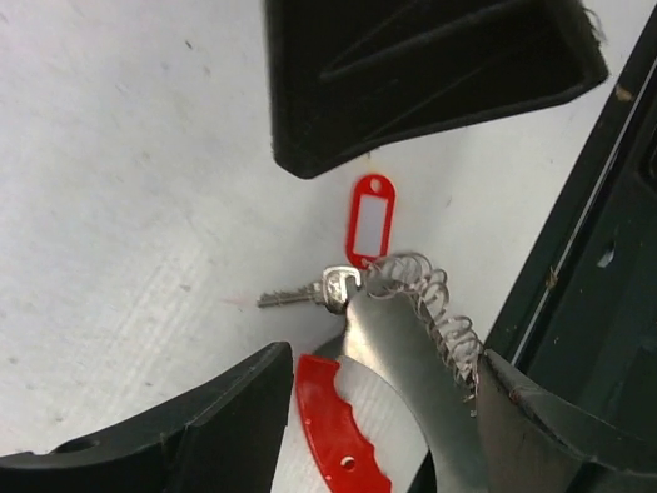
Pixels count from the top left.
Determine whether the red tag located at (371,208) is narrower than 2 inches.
yes

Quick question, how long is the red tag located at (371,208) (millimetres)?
47 millimetres

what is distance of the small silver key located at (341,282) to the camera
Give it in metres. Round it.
0.25 metres

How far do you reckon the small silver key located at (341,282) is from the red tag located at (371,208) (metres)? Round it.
0.04 metres

